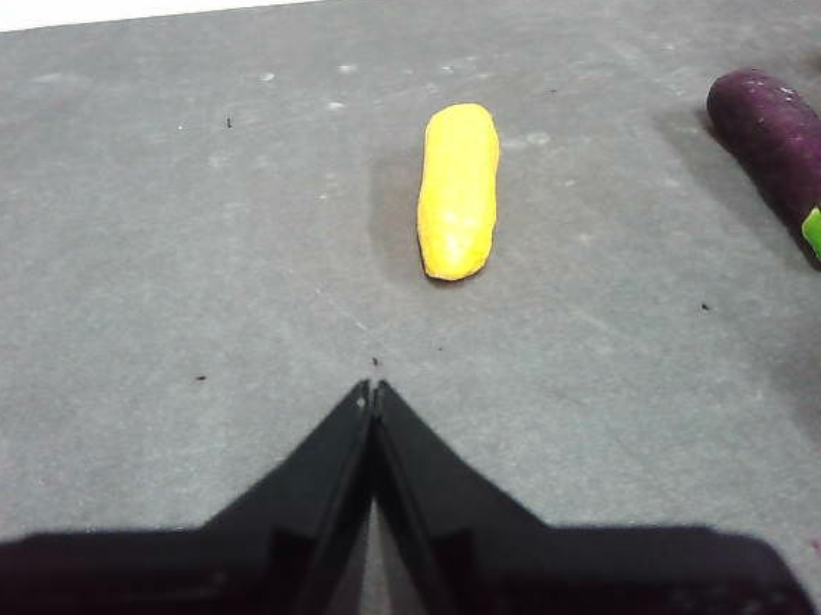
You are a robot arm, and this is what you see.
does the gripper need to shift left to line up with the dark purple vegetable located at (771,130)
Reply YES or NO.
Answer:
NO
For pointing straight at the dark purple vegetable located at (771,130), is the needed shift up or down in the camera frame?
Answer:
up
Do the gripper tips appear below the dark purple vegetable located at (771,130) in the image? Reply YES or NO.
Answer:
YES
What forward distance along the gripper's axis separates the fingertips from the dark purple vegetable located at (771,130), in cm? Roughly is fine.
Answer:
24
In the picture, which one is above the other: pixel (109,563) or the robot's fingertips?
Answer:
the robot's fingertips
